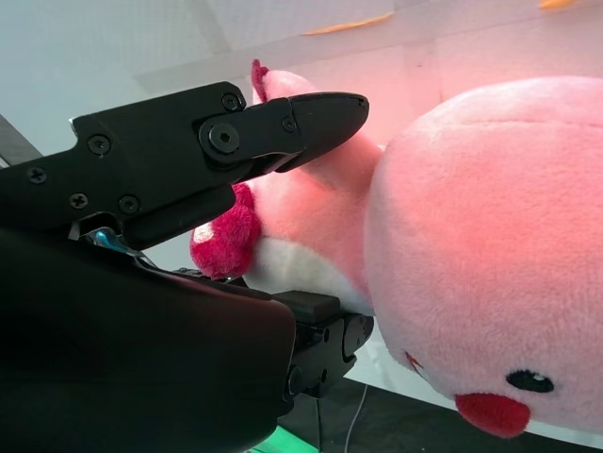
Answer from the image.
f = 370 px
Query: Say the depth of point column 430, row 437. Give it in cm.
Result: It's roughly 70.4 centimetres from the lens.
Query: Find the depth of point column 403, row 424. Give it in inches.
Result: Estimated at 29.2 inches.
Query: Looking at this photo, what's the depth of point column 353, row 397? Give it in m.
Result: It's roughly 0.824 metres from the lens.
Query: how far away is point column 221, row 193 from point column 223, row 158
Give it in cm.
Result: Around 0.8 centimetres.
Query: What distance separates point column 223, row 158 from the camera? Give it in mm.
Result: 80 millimetres.
